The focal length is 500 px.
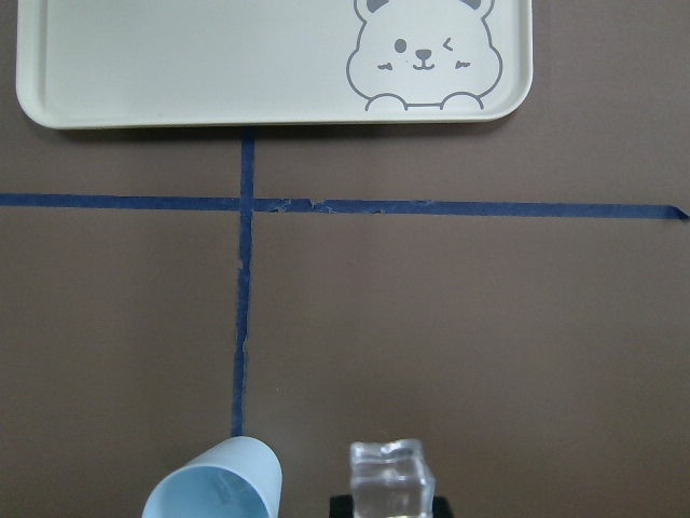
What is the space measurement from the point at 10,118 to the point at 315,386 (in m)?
0.313

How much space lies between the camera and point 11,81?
1.261 ft

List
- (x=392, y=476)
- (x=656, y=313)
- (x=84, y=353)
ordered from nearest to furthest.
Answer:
(x=392, y=476) → (x=656, y=313) → (x=84, y=353)

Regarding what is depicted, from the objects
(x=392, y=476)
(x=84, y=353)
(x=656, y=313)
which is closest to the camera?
(x=392, y=476)

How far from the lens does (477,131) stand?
36.3 centimetres

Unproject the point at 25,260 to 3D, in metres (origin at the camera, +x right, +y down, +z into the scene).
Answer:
(-0.246, 0.003, 0.381)

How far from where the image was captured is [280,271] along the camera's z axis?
0.369 meters

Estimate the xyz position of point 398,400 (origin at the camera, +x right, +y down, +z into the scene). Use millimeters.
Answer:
(39, 104, 361)

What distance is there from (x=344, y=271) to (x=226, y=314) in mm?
93

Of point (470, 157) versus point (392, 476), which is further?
point (470, 157)

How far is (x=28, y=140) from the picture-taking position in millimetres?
383

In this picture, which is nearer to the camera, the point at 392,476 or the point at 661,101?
the point at 392,476

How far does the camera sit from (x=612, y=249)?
13.96 inches

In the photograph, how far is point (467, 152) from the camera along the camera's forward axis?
0.363 m

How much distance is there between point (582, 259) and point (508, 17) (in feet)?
0.601

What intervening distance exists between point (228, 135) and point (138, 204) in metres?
0.086

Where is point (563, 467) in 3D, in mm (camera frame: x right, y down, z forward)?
(155, 149, 352)

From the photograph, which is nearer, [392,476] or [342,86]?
[392,476]

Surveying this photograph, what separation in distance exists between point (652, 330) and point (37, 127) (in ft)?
1.579

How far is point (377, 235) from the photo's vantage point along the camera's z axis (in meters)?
0.365

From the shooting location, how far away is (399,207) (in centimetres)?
36.4

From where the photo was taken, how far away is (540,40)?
0.362 metres

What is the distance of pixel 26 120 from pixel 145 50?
108 mm
